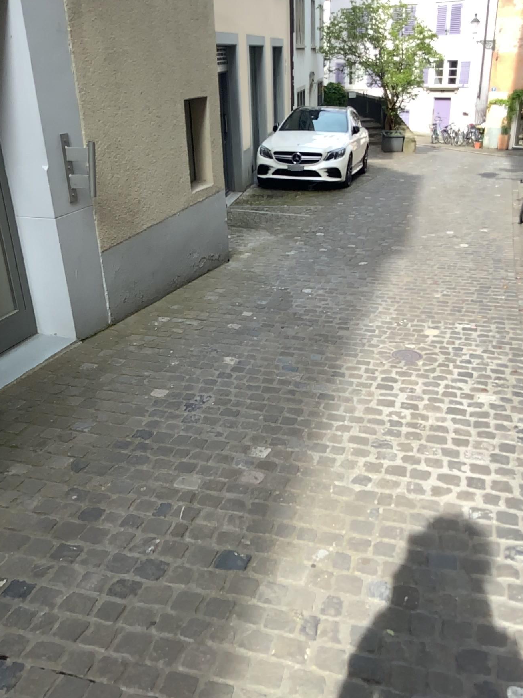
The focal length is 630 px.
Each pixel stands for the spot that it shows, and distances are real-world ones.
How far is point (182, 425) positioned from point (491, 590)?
5.31ft

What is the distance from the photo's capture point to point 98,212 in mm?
4176

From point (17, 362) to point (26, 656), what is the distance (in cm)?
227

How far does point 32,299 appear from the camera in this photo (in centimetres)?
400

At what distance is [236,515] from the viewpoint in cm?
248

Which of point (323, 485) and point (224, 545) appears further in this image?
point (323, 485)

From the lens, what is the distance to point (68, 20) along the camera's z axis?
3.66m

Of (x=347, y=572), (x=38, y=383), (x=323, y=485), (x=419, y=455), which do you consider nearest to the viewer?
(x=347, y=572)

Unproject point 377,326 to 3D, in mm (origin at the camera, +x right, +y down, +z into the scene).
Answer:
(806, -156, 4407)

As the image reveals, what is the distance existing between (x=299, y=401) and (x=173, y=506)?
3.54 ft

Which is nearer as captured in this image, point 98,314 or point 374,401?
point 374,401

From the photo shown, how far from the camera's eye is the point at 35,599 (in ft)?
6.79

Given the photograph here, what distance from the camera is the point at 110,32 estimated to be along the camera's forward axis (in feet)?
13.2

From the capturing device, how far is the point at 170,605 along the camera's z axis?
2048 mm

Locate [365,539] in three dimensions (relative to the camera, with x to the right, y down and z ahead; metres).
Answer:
(0.38, 0.70, 2.34)

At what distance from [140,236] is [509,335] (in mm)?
2711

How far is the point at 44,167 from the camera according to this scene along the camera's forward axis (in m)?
3.64

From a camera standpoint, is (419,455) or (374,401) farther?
(374,401)

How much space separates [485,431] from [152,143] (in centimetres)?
318

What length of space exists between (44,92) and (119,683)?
9.99 ft

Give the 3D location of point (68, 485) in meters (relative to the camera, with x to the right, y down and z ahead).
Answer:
(-0.81, 0.57, 2.67)

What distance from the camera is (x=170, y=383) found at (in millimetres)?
3599

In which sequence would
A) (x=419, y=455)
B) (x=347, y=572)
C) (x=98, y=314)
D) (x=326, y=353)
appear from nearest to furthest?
(x=347, y=572) → (x=419, y=455) → (x=326, y=353) → (x=98, y=314)
